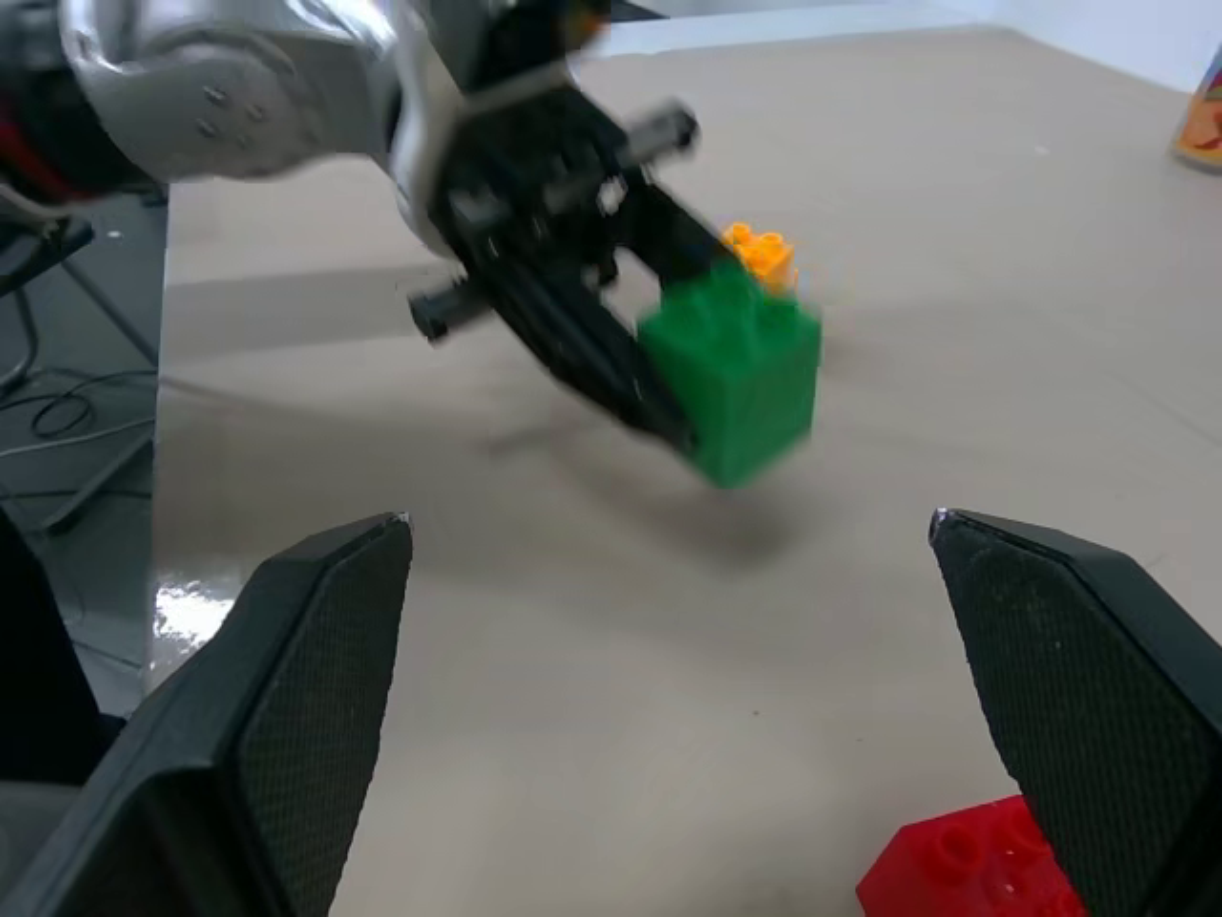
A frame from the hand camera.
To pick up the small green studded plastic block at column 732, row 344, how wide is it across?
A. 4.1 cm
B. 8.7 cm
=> A
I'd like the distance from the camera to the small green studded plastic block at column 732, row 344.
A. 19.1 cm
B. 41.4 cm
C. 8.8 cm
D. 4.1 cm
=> A
